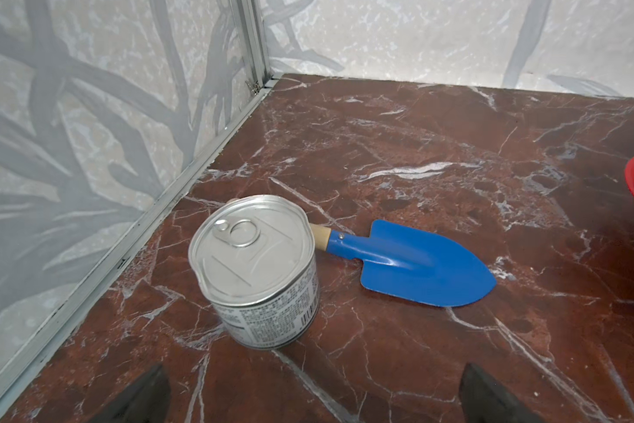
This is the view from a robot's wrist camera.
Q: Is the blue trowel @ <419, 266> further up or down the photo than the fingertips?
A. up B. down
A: A. up
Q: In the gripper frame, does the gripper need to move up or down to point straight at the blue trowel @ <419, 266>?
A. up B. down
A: B. down
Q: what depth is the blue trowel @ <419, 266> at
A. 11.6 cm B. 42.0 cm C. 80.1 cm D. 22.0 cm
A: D. 22.0 cm
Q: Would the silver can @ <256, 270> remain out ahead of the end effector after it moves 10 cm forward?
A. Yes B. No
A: B. No
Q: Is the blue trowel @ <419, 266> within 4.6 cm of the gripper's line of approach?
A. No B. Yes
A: A. No
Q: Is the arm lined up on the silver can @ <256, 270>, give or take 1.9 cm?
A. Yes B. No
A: B. No
